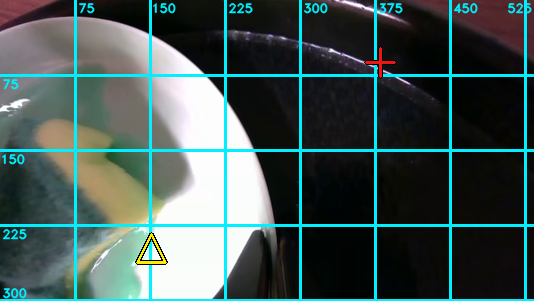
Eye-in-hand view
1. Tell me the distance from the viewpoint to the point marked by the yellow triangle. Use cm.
approx. 11.7 cm
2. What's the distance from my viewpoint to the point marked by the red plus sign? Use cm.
approx. 10.4 cm
